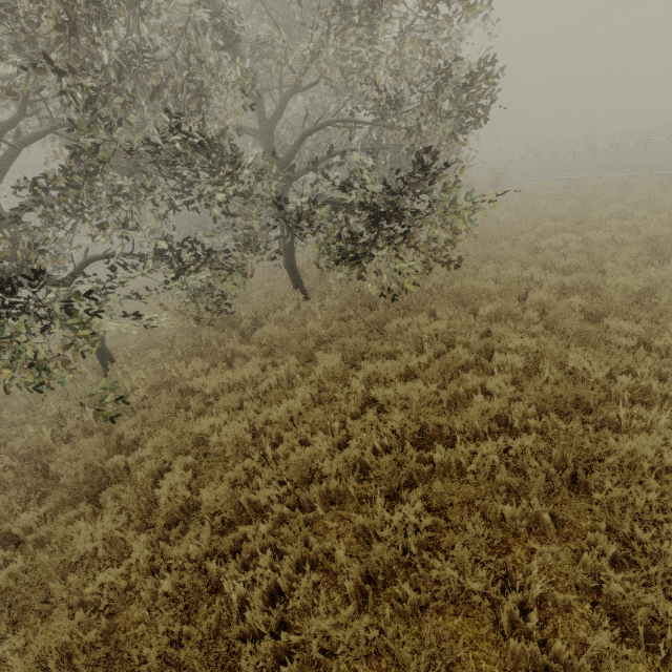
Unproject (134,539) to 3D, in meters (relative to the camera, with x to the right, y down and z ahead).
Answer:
(-2.58, 2.60, 4.30)

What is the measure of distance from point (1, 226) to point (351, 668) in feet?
33.4

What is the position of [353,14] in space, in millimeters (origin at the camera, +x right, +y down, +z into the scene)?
(321, -5956, 6219)

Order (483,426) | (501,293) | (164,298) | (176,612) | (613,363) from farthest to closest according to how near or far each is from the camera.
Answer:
(164,298) → (501,293) → (613,363) → (483,426) → (176,612)

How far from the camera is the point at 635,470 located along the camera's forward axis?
12.0 feet

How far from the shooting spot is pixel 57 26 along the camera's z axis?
4277 mm

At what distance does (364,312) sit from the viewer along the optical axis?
9.25 metres

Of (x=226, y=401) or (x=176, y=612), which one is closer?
(x=176, y=612)

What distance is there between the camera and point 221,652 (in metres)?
2.99

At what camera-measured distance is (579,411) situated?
4.45 m

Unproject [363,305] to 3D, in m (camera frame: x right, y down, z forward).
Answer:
(0.82, -0.92, 9.95)

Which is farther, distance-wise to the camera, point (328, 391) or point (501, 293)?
point (501, 293)

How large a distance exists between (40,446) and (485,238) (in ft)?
45.0

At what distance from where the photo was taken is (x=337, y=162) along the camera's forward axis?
12156 millimetres

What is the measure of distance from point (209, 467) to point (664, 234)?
12167mm

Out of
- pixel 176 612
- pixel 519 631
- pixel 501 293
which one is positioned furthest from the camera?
pixel 501 293

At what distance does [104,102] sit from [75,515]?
650cm

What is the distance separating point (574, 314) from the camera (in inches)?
255

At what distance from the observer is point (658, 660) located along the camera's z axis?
2.49 metres

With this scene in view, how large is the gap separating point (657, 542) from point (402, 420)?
2.77m

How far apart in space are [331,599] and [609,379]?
4826 mm

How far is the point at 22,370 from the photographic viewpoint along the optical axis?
432cm
